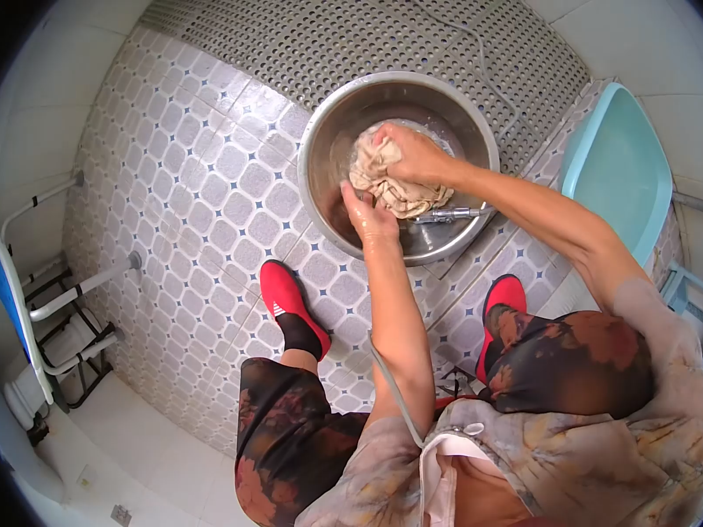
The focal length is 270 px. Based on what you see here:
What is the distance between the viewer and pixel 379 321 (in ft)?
1.206

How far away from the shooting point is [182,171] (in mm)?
511

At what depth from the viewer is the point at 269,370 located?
352 mm

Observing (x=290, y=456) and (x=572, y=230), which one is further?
(x=572, y=230)

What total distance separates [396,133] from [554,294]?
45.4 cm

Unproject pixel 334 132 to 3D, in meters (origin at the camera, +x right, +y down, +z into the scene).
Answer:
(-0.032, -0.225, 0.424)

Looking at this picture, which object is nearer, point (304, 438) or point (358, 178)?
point (304, 438)

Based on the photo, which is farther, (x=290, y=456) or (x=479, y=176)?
(x=479, y=176)

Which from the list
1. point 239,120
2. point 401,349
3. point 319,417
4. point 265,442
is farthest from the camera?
point 239,120

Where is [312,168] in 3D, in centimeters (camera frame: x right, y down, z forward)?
(-6.6, -15.8, 42.9)

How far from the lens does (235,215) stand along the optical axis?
0.547 m

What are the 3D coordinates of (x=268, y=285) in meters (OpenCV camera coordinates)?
(-0.175, 0.047, 0.553)

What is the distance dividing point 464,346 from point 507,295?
0.451 ft

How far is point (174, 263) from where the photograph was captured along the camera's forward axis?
588mm

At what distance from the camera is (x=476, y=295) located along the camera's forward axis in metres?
0.460

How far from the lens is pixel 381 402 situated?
306mm

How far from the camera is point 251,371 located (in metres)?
0.340

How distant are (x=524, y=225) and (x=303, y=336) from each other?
1.493ft

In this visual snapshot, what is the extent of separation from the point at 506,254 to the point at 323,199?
346 mm

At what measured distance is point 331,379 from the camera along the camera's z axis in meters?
0.682

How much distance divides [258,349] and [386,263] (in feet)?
1.492

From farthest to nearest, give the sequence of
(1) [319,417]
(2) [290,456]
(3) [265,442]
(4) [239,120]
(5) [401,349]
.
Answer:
(4) [239,120]
(5) [401,349]
(1) [319,417]
(3) [265,442]
(2) [290,456]

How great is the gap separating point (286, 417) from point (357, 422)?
91mm
